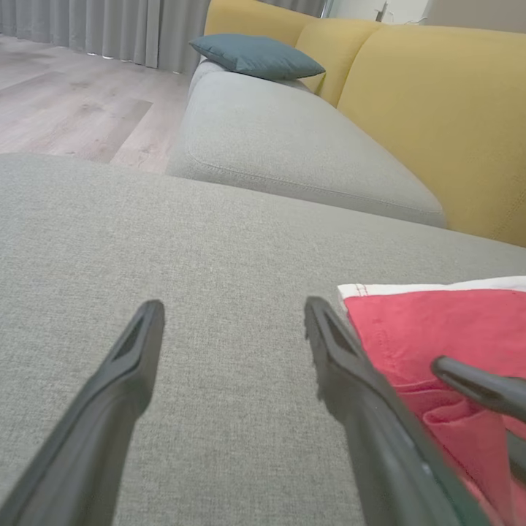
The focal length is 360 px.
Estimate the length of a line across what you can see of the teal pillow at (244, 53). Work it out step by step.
True size ~ 64.2 cm
Opposite edges: (192, 41), (323, 71)
Size in pixels = sqrt((323 - 192)**2 + (71 - 41)**2) = 134 px
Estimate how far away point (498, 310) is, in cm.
22.3
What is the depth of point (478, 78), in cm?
73.9
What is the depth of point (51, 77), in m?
2.181
